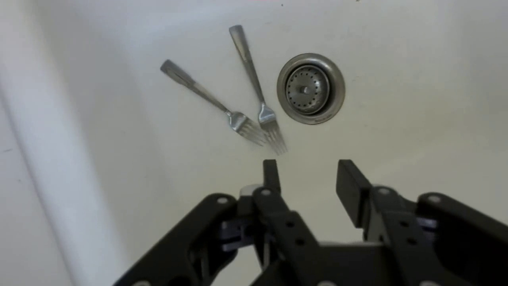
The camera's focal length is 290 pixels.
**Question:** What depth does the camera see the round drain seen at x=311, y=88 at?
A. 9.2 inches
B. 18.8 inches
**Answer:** B.

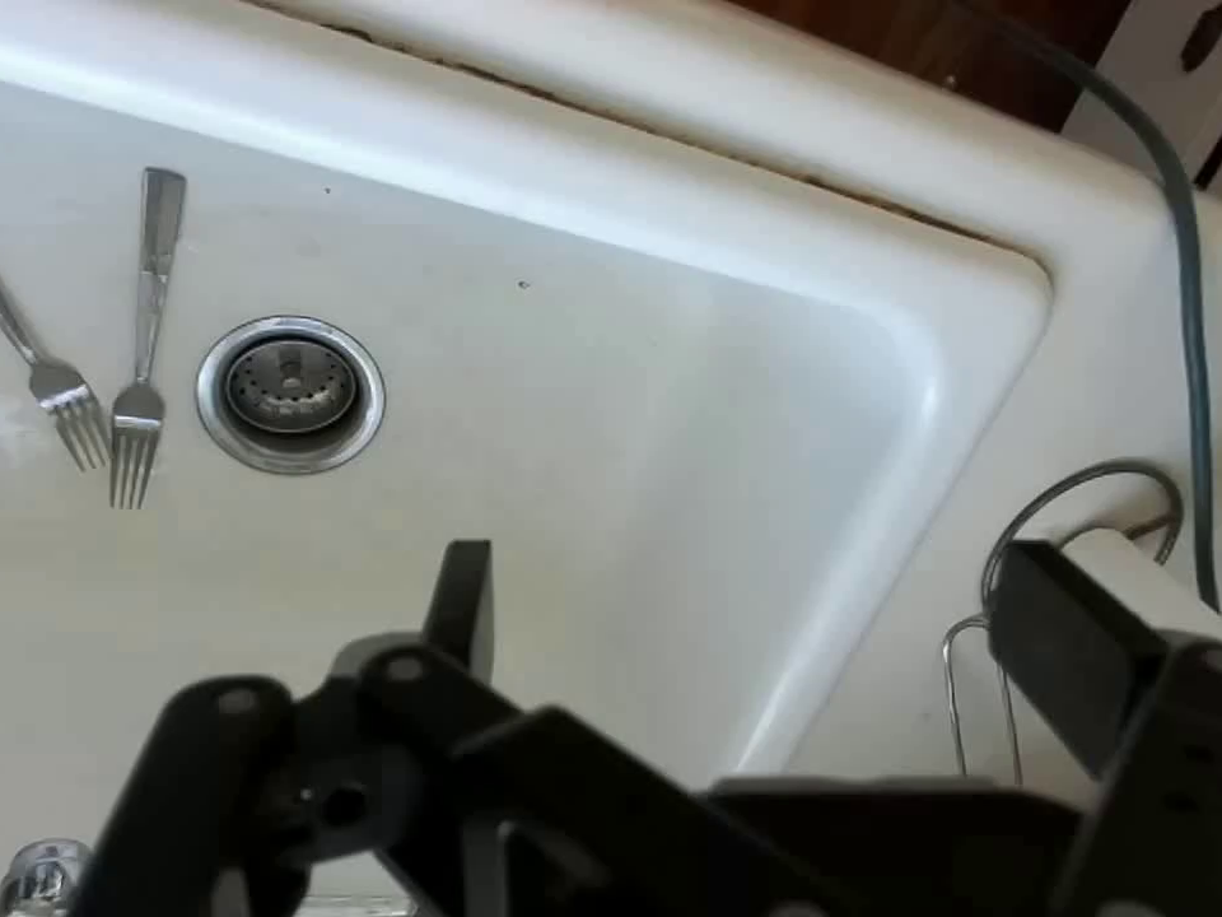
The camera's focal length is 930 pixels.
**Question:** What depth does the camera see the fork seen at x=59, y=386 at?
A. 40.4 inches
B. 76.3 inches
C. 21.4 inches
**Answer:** C.

